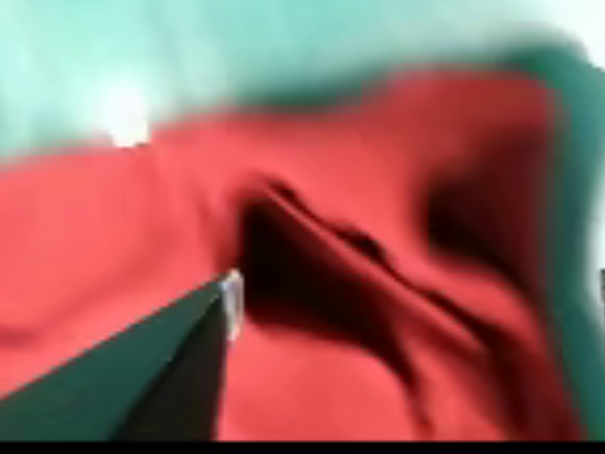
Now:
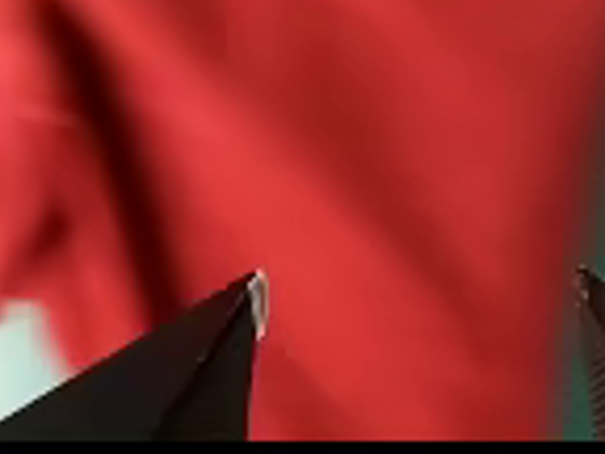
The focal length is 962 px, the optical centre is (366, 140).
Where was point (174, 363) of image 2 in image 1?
on the gripper
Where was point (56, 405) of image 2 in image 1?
on the gripper
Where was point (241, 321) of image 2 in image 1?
on the gripper
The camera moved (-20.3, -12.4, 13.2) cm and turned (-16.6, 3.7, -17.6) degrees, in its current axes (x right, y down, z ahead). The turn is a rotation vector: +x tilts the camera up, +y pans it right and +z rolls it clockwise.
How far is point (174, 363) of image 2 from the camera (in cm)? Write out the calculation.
In image 1: it moves with the camera, so can't triangulate
Depth ≈ 12.7 cm
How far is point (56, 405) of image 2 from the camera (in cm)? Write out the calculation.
In image 1: it moves with the camera, so can't triangulate
Depth ≈ 11.6 cm
